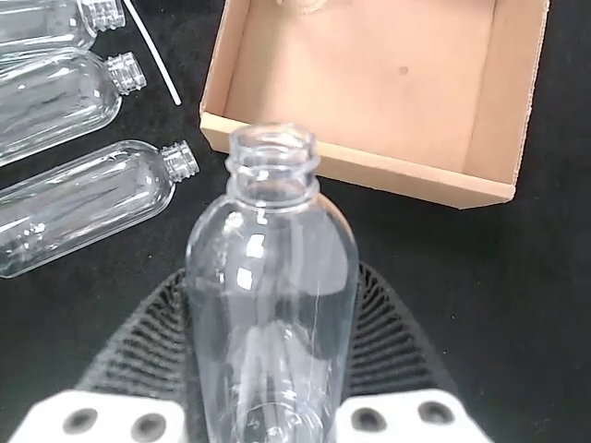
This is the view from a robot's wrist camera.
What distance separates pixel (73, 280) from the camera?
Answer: 234 millimeters
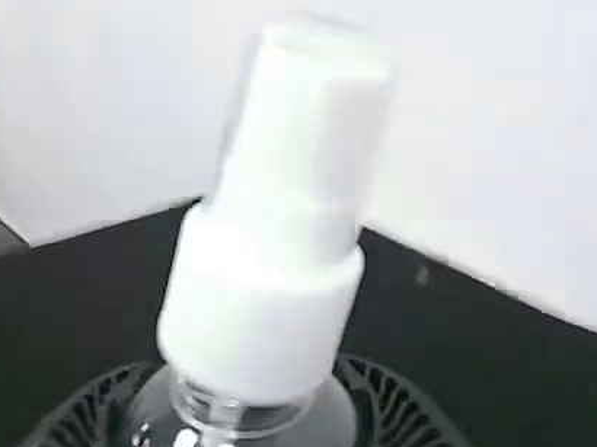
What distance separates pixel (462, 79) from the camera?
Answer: 405 millimeters
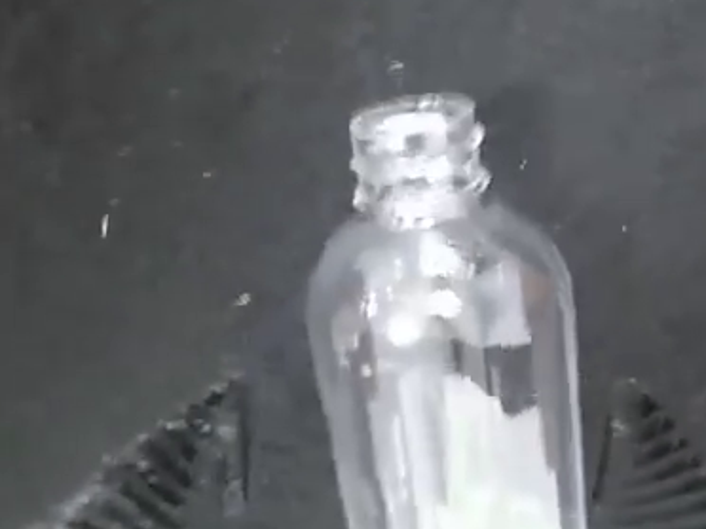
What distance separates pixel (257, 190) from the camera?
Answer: 153 millimeters
